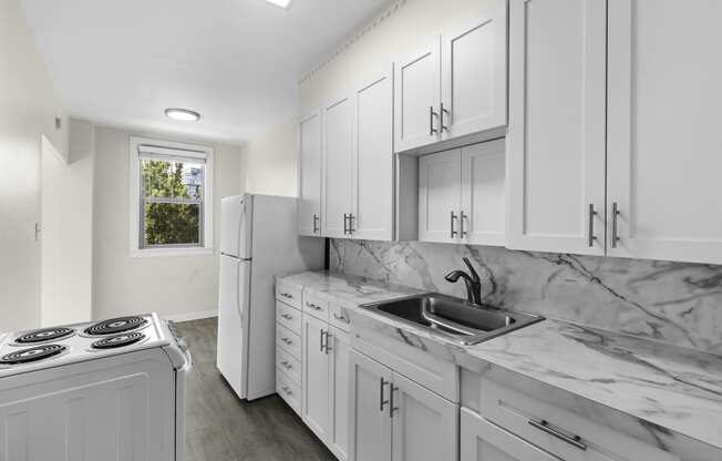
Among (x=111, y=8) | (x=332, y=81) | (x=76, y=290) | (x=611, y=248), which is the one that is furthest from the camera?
(x=76, y=290)

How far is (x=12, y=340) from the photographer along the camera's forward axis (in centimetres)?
130

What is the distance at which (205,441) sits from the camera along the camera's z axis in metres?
2.18

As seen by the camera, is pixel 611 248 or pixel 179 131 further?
pixel 179 131

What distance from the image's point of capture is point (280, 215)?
2.80m

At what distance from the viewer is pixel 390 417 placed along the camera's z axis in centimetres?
148

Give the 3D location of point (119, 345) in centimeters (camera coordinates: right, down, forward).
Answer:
(-89, 42, 124)

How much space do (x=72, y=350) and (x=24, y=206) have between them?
151 cm

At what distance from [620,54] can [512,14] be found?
0.46 meters

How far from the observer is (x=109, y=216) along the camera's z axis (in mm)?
4348

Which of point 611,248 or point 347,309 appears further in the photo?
point 347,309

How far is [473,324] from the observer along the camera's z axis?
5.74 ft

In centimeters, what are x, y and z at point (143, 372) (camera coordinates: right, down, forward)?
(-80, 52, 125)

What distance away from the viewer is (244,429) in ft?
7.54

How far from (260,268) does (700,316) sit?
8.14ft

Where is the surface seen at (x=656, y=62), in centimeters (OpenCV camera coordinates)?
(86, -49, 99)

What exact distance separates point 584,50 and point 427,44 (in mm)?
776

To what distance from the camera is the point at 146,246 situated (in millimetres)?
4652

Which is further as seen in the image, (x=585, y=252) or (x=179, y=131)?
(x=179, y=131)

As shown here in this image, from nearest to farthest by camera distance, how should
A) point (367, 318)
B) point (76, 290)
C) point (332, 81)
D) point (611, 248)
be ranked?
point (611, 248) → point (367, 318) → point (332, 81) → point (76, 290)

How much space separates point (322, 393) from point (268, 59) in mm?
2483

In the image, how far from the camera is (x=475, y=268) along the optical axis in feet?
6.12

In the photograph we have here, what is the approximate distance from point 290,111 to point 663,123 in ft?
11.3
